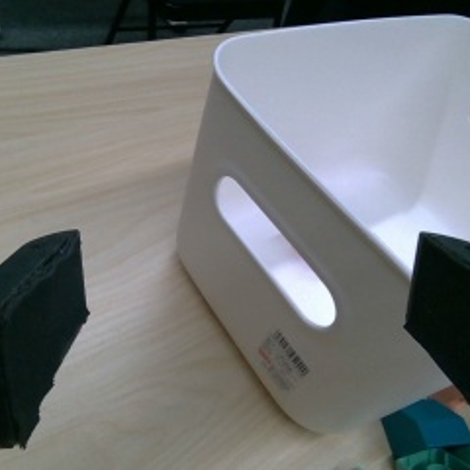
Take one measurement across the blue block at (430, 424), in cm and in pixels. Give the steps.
Actual span: about 4.2 cm
Edges: (386, 433), (461, 419)
Apparent span = sqrt((461 - 386)^2 + (433 - 419)^2) = 76 px
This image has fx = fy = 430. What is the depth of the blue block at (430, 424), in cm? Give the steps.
Depth = focal length * actual span / apparent span = 430 * 4.2 / 76 = 23.8 cm
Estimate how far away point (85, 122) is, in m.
0.367
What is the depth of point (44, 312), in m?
0.076
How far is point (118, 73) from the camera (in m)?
0.423
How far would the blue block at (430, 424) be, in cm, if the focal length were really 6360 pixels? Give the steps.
Depth = focal length * actual span / apparent span = 6360 * 4.2 / 76 = 351.5 cm
